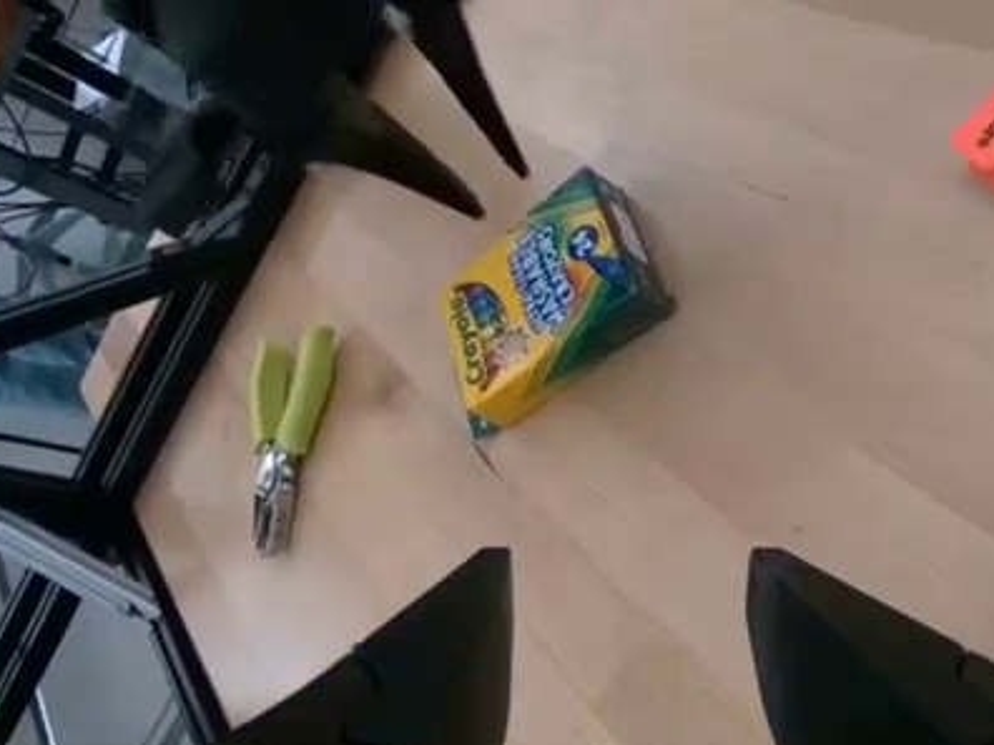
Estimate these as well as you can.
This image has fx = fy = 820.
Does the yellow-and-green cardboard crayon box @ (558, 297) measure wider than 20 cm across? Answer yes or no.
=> no
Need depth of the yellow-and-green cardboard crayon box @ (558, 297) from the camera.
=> ~34.9 cm
